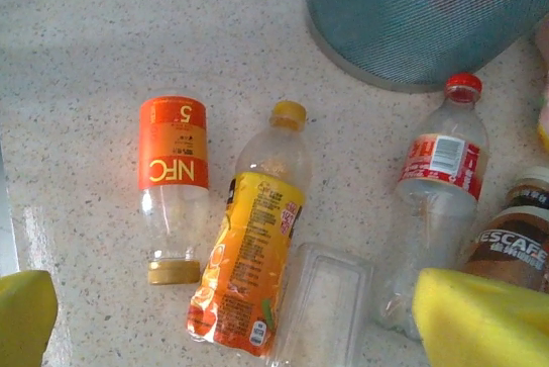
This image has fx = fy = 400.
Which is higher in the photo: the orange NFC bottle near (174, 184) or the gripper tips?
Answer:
the orange NFC bottle near (174, 184)
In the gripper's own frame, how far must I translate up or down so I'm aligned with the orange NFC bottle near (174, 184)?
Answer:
down 9 cm
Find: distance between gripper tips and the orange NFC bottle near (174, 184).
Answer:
21 cm
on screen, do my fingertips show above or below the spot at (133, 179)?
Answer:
below
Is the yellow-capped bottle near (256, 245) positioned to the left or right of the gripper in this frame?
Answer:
right
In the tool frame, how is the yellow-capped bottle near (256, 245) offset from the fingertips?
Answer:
right 2 cm; down 12 cm; forward 15 cm
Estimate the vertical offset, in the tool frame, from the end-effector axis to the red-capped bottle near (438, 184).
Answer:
down 9 cm
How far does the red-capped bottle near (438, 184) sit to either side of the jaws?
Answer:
right 16 cm
